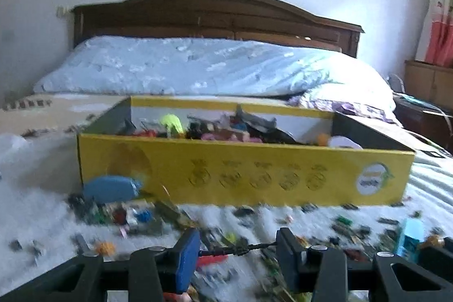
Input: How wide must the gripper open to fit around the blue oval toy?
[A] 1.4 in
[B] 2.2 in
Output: A
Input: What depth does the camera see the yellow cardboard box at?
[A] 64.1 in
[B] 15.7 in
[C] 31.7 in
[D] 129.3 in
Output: B
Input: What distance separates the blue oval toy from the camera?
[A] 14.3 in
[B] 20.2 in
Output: A
